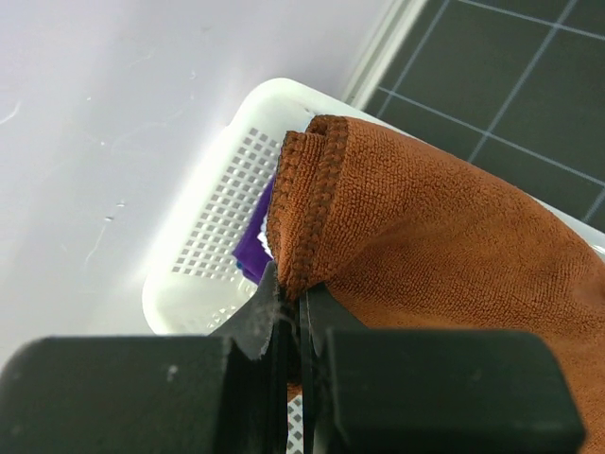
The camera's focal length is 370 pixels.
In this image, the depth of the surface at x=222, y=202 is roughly 36.3 centimetres.
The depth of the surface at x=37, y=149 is 23.5 centimetres.
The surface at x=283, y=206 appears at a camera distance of 11.9 centimetres.
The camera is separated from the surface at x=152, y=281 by 36.0 centimetres.
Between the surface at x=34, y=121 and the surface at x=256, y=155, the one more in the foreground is the surface at x=34, y=121.
